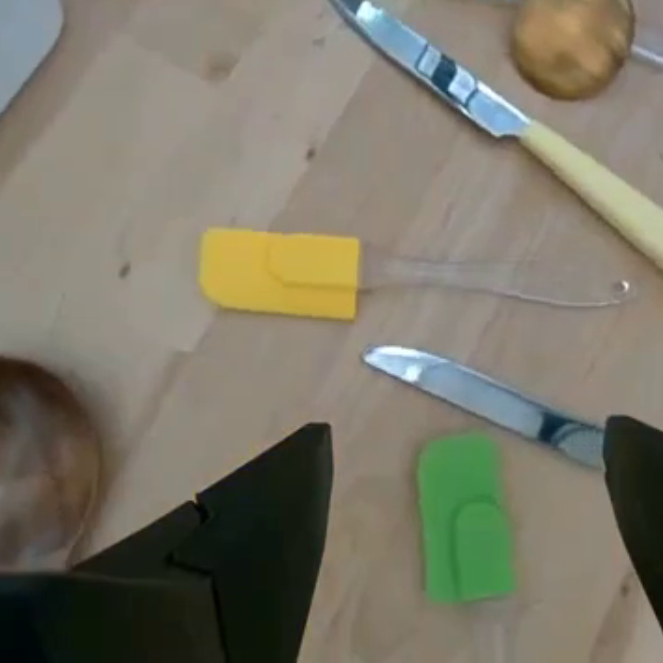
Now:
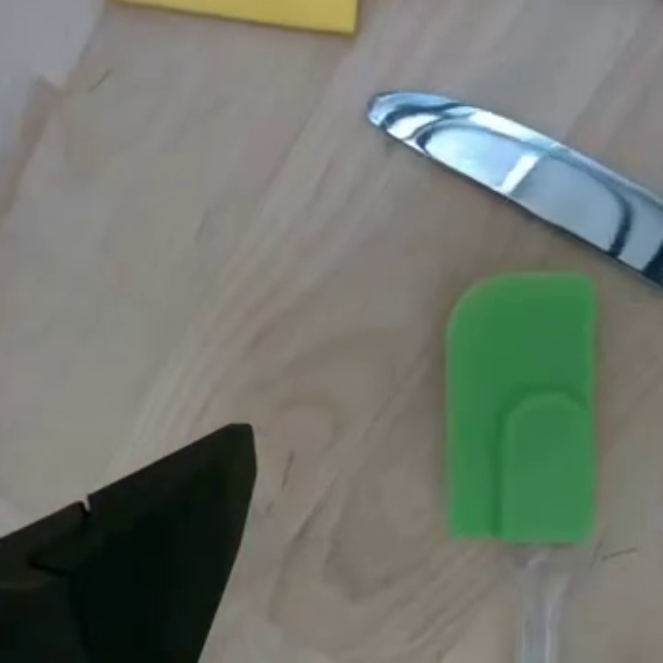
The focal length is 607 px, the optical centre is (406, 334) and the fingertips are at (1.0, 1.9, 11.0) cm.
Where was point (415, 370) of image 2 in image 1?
[400, 501]
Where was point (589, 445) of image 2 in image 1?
[504, 533]
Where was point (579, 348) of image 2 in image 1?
[491, 477]
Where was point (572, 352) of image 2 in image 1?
[487, 479]
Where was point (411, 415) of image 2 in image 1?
[401, 530]
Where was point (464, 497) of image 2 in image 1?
[436, 575]
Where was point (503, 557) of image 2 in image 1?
[463, 616]
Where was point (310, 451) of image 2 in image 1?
[339, 561]
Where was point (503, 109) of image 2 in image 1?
[434, 351]
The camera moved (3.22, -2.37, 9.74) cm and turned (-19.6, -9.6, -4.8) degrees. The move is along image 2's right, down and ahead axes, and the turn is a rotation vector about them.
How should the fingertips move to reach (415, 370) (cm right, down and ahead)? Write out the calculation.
Match in image 1: (400, 501)
Lens distortion: small
Corrected for the turn = (400, 501) rotated by (19.6, 9.6, 4.8) degrees = (497, 293)
Parallax in x = 497 - 415 = 82 px
Pixels from centre = 497 - 406 = 91 px
Depth = (focal length * move right - pixels from centre * move ahead) / parallax = (607 * 3.22 - 91 * 9.74) / 82 = (1954.54 - 886.34) / 82 = 1068.2 / 82 = 13.0 cm
Right of the camera = (x - centre x) * depth / focal length = (415 - 406) * 13.0 / 607 = 0.2 cm
Down from the camera = (y - centre y) * depth / focal length = (370 - 334) * 13.0 / 607 = 0.8 cm
Offset = (right, down, depth) - fingertips = (0.2, 0.8, 13.0) - (1.0, 1.9, 11.0) = (-0.8, -1.1, 2.0) cm
Would closing now pinch that exact spot? no
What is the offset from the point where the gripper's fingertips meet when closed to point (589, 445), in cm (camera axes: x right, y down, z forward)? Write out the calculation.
Match in image 1: (504, 533)
Lens distortion: small
Corrected for the turn = (504, 533) rotated by (19.6, 9.6, 4.8) degrees = (596, 333)
Parallax in y = 333 - 445 = -112 px
Pixels from centre = 333 - 334 = -1 px
Depth = (focal length * move down - pixels from centre * move ahead) / parallax = (607 * (-2.37) - (-1) * 9.74) / (-112) = (-1438.59 - (-9.74)) / (-112) = -1428.85 / (-112) = 12.8 cm
Right of the camera = (x - centre x) * depth / focal length = (589 - 406) * 12.8 / 607 = 3.9 cm
Down from the camera = (y - centre y) * depth / focal length = (445 - 334) * 12.8 / 607 = 2.3 cm
Offset = (right, down, depth) - fingertips = (3.9, 2.3, 12.8) - (1.0, 1.9, 11.0) = (2.9, 0.4, 1.8) cm
Would closing now pinch that exact spot? no
